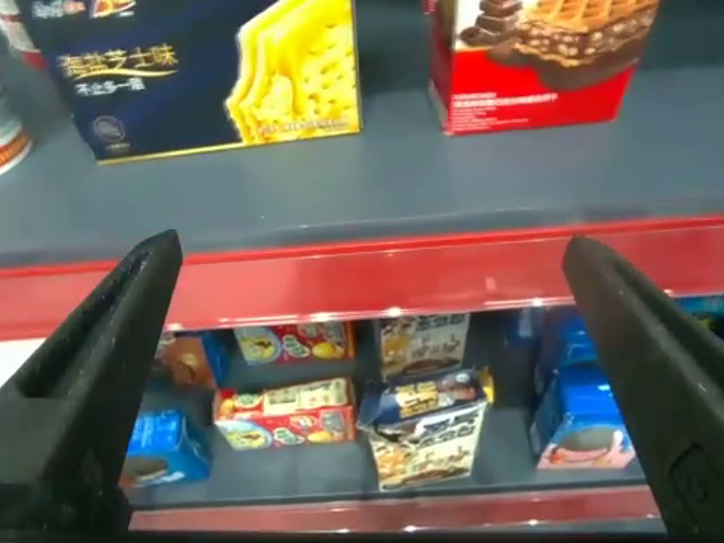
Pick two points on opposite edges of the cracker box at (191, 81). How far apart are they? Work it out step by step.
Real size ≈ 16.0 cm
Opposite edges: (56, 81), (356, 81)
Size in pixels = 356 − 56 = 300 px
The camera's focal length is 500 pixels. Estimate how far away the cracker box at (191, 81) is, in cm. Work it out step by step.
Distance = focal length × real size ÷ size in pixels = 500 × 16.0 ÷ 300 = 26.7 cm
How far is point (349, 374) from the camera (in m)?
0.617
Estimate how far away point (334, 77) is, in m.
0.269
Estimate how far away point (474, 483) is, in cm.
55.8
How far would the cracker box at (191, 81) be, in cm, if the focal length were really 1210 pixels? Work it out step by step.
Distance = focal length × real size ÷ size in pixels = 1210 × 16.0 ÷ 300 = 64.5 cm
